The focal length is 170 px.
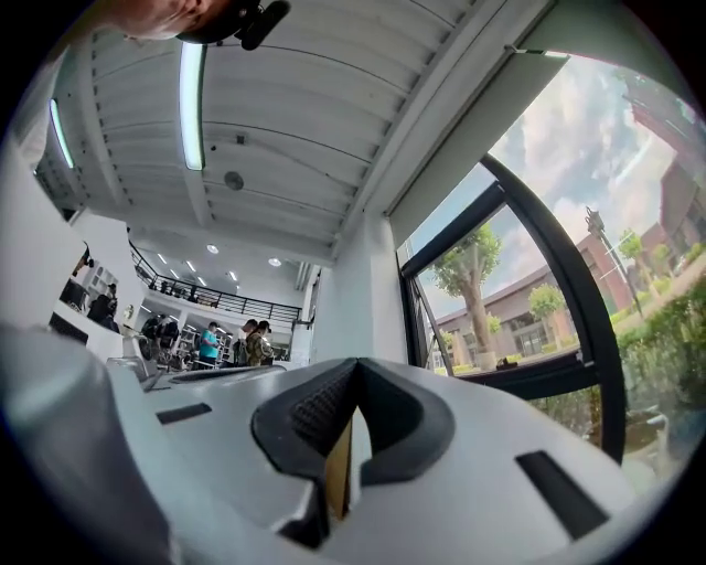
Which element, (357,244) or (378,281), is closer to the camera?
(378,281)

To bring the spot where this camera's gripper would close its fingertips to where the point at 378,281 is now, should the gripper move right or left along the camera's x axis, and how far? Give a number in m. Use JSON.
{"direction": "right", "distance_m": 0.154}

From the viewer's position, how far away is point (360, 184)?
1630mm

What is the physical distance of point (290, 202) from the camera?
179.9 centimetres

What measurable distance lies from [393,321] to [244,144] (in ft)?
6.714

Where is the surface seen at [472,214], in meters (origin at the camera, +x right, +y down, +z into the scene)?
(0.621, -0.347, 0.766)

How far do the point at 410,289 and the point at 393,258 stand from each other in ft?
0.995

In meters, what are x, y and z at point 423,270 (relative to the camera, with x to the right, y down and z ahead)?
(0.466, -0.056, 1.146)

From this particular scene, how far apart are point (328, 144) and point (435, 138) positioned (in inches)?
36.19

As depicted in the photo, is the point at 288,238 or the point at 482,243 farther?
the point at 288,238

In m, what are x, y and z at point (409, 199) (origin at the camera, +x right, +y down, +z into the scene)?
(0.427, -0.655, 1.263)

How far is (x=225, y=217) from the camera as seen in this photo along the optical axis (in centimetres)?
192.5

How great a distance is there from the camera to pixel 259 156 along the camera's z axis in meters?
1.282

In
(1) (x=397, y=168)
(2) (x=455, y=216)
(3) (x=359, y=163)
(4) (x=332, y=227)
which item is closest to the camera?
(2) (x=455, y=216)

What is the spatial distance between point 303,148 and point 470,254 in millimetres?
1630

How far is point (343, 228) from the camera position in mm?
1953

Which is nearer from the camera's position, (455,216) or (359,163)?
(455,216)

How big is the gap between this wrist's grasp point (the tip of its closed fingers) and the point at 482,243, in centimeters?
99.9

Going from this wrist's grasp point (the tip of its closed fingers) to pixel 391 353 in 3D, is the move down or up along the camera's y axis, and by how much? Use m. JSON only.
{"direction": "down", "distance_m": 0.390}

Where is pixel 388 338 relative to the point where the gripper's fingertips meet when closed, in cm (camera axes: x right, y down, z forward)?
(19.5, 30.8, 86.4)

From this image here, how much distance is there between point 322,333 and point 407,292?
159.1cm

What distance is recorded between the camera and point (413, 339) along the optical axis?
0.997m

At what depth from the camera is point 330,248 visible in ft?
8.166

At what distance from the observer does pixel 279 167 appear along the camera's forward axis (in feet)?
4.627

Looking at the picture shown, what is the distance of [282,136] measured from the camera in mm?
1155

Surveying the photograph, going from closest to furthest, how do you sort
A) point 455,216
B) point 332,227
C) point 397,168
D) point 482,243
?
point 482,243 → point 455,216 → point 397,168 → point 332,227

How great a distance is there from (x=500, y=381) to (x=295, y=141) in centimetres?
213.2
